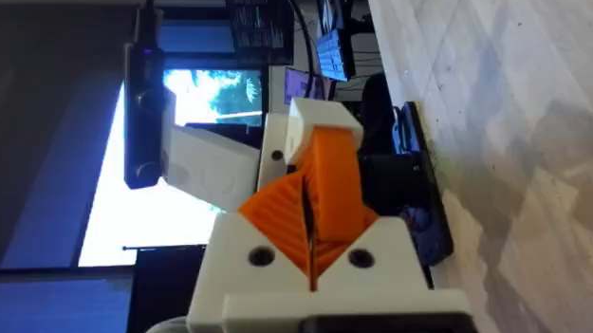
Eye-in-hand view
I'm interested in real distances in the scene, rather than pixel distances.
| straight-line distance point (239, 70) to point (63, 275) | 2.18 m. |
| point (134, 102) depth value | 0.29 m. |
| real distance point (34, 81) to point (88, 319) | 2.01 m. |
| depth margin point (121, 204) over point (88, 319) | 0.44 m. |
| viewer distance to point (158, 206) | 2.58 m. |
